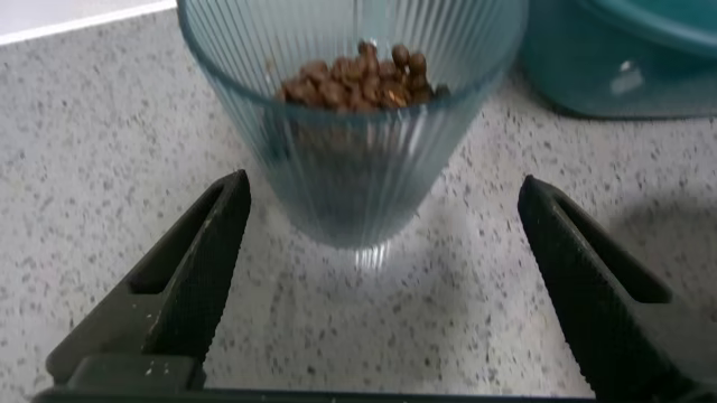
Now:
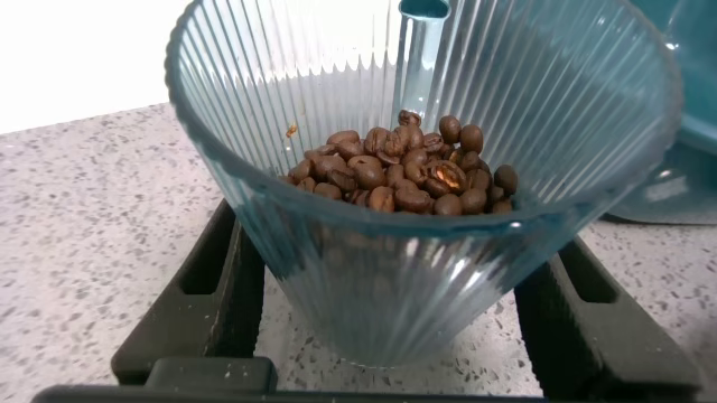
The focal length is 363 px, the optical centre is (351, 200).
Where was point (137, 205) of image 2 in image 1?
[144, 110]
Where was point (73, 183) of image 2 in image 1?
[80, 92]
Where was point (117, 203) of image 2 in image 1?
[125, 109]
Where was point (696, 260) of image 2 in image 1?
[642, 150]
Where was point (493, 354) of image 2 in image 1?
[459, 225]
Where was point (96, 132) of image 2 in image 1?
[94, 42]
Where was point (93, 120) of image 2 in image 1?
[88, 30]
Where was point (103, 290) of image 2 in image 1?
[125, 183]
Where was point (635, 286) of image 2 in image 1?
[587, 171]
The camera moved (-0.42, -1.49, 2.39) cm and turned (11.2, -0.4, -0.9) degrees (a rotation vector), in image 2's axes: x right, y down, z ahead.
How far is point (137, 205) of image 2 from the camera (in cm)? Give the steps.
In image 1: (144, 110)
Lens distortion: small
With the camera's turn undone = (144, 110) rotated by (-11.2, 0.4, 0.9) degrees = (154, 180)
Shift in y = 180 - 205 = -25 px
Pixels from centre = 180 - 200 = -20 px
Depth = (focal length * move down - pixels from centre * move ahead) / shift = (363 * (-1.49) - (-20) * 2.39) / (-25) = (-540.87 - (-47.8)) / (-25) = -493.07 / (-25) = 19.7 cm
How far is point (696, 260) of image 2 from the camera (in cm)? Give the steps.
In image 1: (642, 150)
Lens distortion: small
With the camera's turn undone = (642, 150) rotated by (-11.2, 0.4, 0.9) degrees = (644, 226)
Shift in x = 644 - 696 = -52 px
Pixels from centre = 644 - 351 = 293 px
Depth = (focal length * move right - pixels from centre * move ahead) / shift = (363 * (-0.42) - 293 * 2.39) / (-52) = (-152.46 - 700.27) / (-52) = -852.73 / (-52) = 16.4 cm
